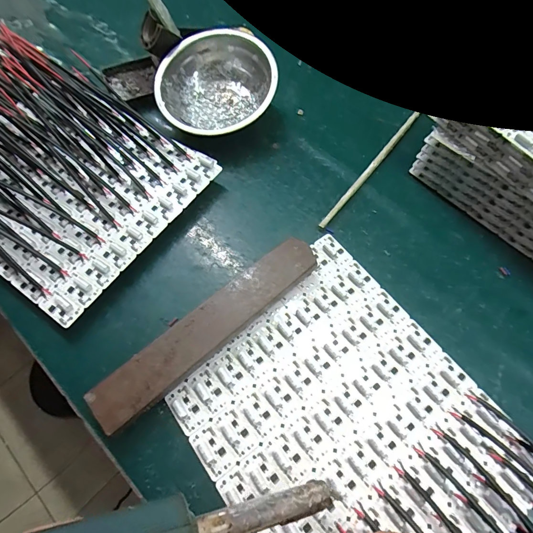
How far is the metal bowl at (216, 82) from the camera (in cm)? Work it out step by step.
Edges: (154, 82), (278, 82)
True size ≈ 14.0 cm
Size in pixels = 278 − 154 = 124 px
Focal length ≈ 350 px
Depth = focal length × true size ÷ size in pixels = 350 × 14.0 ÷ 124 = 39.5 cm
